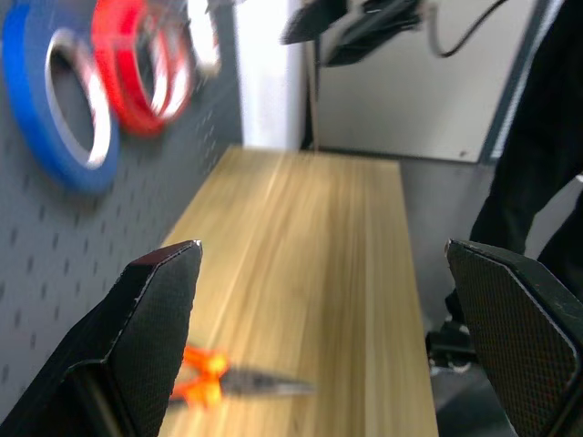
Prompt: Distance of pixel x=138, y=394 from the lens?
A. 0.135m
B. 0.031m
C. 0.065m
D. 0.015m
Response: C

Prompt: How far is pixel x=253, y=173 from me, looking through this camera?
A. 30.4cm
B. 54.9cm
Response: B

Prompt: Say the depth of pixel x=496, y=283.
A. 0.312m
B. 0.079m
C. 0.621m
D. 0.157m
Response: B

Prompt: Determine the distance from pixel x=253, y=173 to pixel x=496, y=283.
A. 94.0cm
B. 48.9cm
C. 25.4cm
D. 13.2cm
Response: B

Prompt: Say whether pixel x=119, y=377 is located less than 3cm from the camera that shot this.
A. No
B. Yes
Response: A

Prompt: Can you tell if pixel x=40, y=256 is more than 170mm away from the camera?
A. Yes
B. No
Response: A

